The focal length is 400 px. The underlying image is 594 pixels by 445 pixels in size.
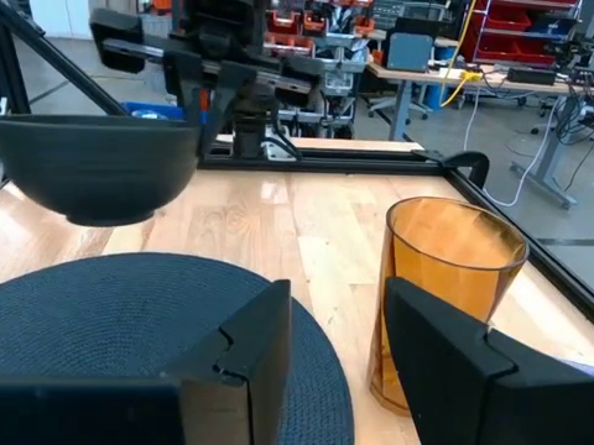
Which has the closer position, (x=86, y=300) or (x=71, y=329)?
(x=71, y=329)

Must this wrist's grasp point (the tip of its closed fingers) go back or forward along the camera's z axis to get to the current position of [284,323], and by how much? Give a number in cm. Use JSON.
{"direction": "back", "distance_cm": 2.5}

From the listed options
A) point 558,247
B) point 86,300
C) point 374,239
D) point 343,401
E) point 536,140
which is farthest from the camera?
point 536,140

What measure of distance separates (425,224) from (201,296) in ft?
0.767

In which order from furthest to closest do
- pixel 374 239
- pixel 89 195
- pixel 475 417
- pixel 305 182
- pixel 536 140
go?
pixel 536 140, pixel 305 182, pixel 374 239, pixel 89 195, pixel 475 417

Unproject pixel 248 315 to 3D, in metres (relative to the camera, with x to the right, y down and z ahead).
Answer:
(-0.010, 0.018, 0.079)

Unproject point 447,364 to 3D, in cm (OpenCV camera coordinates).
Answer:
(2.7, 2.5, 7.0)

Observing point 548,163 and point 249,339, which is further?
point 548,163

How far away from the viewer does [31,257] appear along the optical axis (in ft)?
1.446

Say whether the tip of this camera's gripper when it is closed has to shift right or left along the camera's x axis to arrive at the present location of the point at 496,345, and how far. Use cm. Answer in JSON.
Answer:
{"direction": "right", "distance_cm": 2.3}

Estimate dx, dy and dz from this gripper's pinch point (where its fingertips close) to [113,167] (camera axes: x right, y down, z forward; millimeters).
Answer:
(-121, -52, 131)

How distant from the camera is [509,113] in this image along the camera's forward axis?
461.2 centimetres

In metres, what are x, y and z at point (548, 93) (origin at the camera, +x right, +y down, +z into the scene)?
(1.455, -0.748, 2.304)

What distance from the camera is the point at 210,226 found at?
1.729 feet

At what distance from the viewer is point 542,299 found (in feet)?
1.468

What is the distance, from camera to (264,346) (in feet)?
0.218

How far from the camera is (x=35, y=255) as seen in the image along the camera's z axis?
1.462 ft

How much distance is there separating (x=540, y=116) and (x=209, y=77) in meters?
5.225

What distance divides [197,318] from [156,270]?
3.53 inches

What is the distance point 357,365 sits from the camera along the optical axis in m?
0.350

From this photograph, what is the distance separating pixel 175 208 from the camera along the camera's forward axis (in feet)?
1.838

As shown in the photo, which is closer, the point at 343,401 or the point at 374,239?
the point at 343,401

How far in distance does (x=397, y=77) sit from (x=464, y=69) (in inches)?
18.83

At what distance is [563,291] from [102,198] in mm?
485

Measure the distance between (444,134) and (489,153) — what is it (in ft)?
1.459

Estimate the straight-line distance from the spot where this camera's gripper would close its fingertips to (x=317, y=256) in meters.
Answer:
0.380

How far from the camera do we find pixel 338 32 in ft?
6.879
